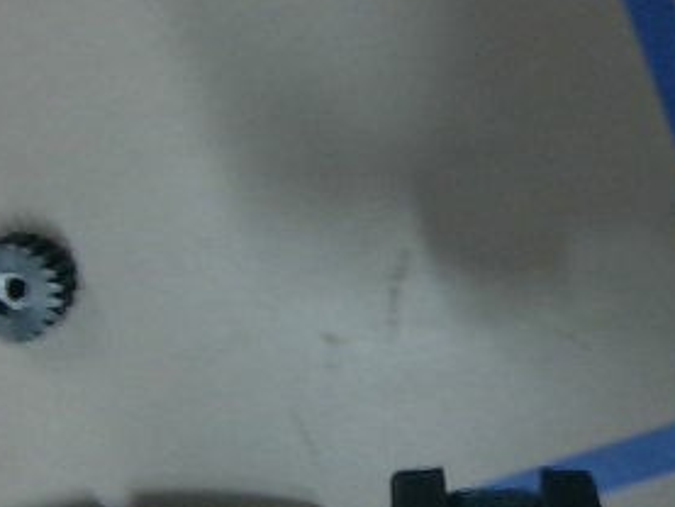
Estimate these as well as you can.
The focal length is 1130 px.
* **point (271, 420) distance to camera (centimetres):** 24.9
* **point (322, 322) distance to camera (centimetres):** 24.3
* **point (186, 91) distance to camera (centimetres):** 23.6
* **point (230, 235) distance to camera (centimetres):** 24.1
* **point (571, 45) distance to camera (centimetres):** 22.5
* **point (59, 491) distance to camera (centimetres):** 25.7
